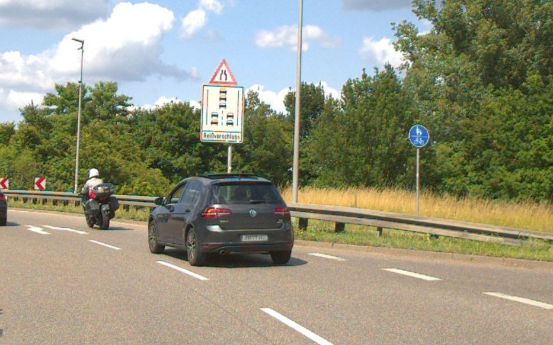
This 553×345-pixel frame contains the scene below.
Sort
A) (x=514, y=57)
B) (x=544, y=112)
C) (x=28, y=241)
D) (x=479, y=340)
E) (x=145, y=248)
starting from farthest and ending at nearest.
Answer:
(x=514, y=57) → (x=544, y=112) → (x=28, y=241) → (x=145, y=248) → (x=479, y=340)

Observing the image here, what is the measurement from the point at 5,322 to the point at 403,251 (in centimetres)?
978

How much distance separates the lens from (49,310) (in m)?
10.7

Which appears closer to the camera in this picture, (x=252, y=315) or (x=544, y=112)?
(x=252, y=315)

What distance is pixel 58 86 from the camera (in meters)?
73.2

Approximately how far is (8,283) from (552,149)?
55.5 metres

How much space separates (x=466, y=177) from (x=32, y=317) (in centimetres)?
6694

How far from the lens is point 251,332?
31.0 feet

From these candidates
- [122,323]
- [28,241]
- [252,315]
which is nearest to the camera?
[122,323]

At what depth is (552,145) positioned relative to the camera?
6688 centimetres

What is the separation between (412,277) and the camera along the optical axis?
47.7 ft

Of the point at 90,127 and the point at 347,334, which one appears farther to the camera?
the point at 90,127

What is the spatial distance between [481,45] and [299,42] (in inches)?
2246

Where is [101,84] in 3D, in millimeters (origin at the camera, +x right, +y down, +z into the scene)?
(-13431, -6479, 72895)

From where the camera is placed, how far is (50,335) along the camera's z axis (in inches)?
354

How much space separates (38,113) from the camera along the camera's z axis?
69.5 m

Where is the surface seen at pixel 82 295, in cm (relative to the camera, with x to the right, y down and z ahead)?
(-247, 150, 1199)

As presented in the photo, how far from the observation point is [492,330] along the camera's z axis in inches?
388

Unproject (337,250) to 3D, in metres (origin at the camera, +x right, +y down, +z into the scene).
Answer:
(1.18, 1.46, 19.03)

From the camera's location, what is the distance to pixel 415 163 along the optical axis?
231 ft

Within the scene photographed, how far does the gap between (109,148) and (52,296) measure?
5772cm

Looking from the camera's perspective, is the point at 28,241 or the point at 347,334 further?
the point at 28,241

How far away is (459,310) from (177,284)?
4036mm
